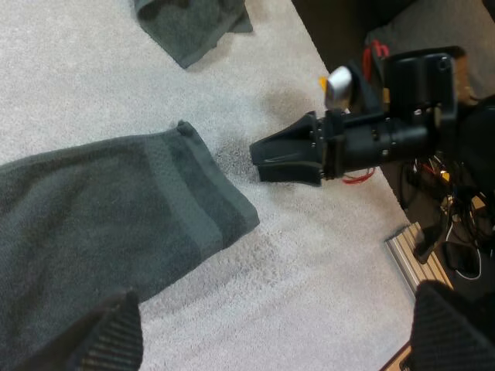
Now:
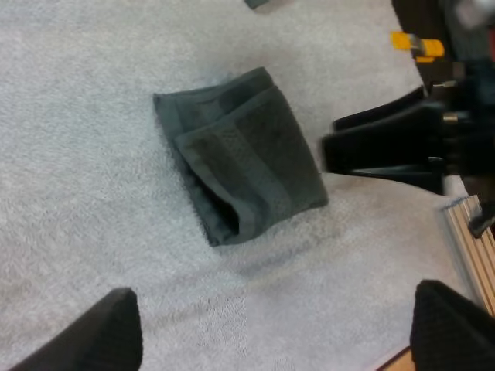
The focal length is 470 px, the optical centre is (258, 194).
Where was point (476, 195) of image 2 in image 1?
[417, 223]
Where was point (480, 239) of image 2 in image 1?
[426, 264]
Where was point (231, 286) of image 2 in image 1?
[187, 344]
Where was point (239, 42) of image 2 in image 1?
[174, 101]
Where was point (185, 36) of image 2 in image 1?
[119, 100]
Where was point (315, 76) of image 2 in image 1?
[252, 125]
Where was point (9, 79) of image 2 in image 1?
out of view
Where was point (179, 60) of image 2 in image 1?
[116, 124]
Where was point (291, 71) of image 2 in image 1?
[228, 123]
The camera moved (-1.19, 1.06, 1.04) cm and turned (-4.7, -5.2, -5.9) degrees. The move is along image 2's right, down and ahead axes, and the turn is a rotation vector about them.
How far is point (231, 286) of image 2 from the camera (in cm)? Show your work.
Same point in image 1: (187, 344)
Lens distortion: small
With the camera's turn undone = (187, 344) rotated by (4.7, 5.2, 5.9) degrees = (219, 296)
Parallax in x = 219 - 231 = -12 px
Pixels from centre = 219 - 258 = -39 px
Depth = (focal length * move right - pixels from centre * move ahead) / parallax = (470 * (-1.19) - (-39) * 1.04) / (-12) = (-559.3 - (-40.56)) / (-12) = -518.74 / (-12) = 43.2 cm
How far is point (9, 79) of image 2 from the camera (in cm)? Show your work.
Same point in image 1: out of view, so can't triangulate
Estimated depth: about 37.9 cm
